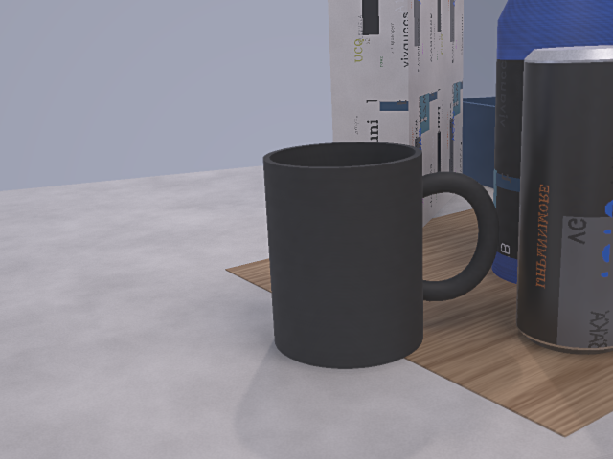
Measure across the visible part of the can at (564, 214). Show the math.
True span ~ 13.3 cm
Edge pixels: (564, 47), (564, 352)
Span in the image = 352 - 47 = 305 px
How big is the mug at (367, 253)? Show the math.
True span ~ 10.8 cm
Edge pixels: (269, 260), (497, 245)
Span in the image = sqrt((497 - 269)**2 + (260 - 245)**2) = 228 px
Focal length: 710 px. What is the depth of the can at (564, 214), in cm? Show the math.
Depth = focal length * true span / span in the image = 710 * 13.3 / 305 = 31.0 cm
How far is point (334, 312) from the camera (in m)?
0.31
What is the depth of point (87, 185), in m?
0.77
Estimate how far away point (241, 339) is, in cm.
35.8
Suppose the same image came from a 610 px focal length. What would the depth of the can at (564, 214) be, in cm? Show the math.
Depth = focal length * true span / span in the image = 610 * 13.3 / 305 = 26.6 cm
